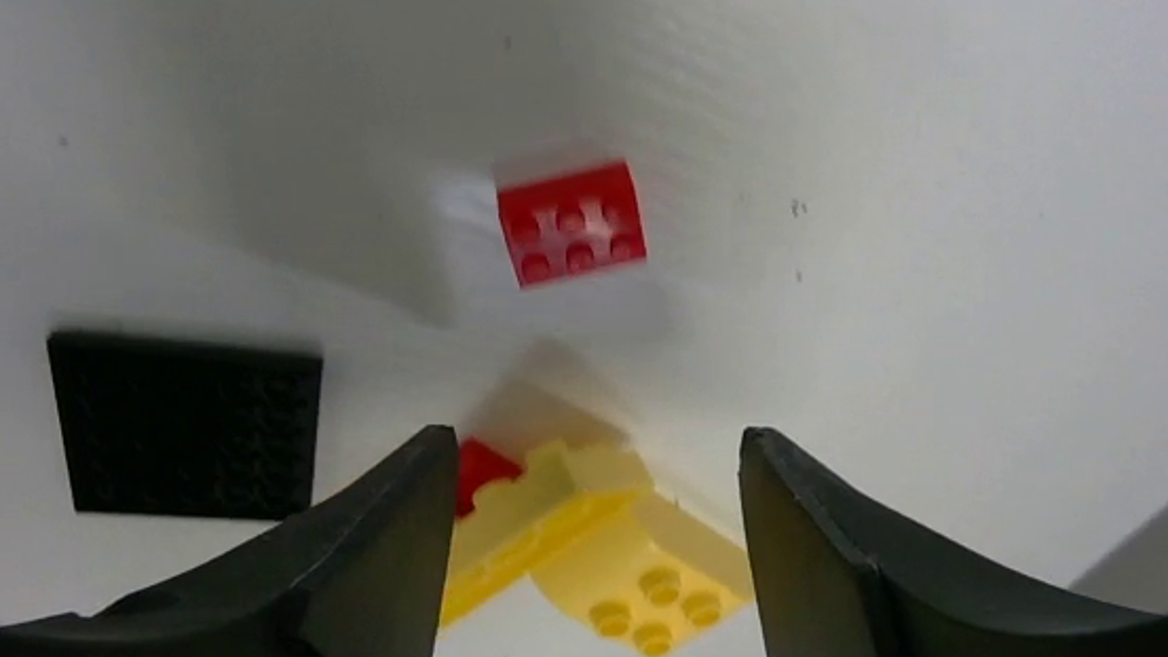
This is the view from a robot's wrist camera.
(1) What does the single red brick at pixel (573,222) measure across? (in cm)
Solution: 2.3 cm
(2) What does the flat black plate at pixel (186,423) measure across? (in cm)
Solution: 4.8 cm
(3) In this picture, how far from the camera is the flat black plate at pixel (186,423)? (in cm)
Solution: 16.4 cm
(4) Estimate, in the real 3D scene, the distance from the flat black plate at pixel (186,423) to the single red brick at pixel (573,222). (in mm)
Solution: 89 mm
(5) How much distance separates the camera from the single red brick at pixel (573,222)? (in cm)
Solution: 14.3 cm
